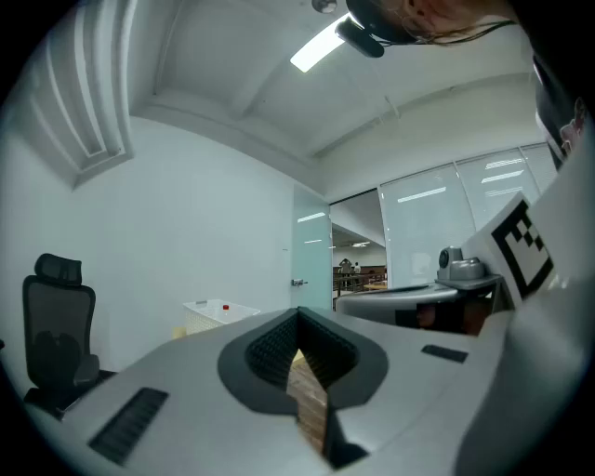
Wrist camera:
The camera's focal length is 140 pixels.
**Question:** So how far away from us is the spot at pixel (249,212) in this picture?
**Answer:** ~151.8 cm

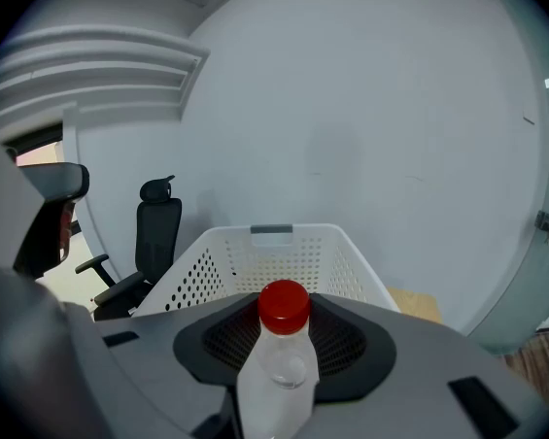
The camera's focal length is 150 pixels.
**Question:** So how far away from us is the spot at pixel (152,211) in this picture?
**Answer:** ~80.2 cm

